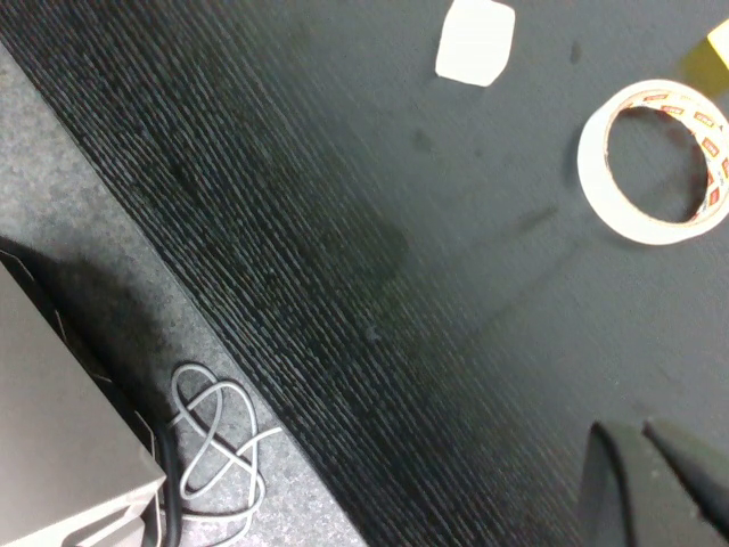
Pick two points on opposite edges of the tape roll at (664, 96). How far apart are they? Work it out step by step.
Real size ≈ 9.5 cm
Opposite edges: (653, 80), (653, 244)
Apparent size = 244 - 80 = 164 px
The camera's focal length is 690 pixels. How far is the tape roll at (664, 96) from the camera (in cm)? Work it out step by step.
Distance = focal length × real size / apparent size = 690 × 9.5 / 164 = 40.0 cm
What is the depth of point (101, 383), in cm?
105.7
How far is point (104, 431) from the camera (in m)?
0.966
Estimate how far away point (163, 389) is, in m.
1.117
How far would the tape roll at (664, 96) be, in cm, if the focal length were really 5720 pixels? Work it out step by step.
Distance = focal length × real size / apparent size = 5720 × 9.5 / 164 = 331.3 cm
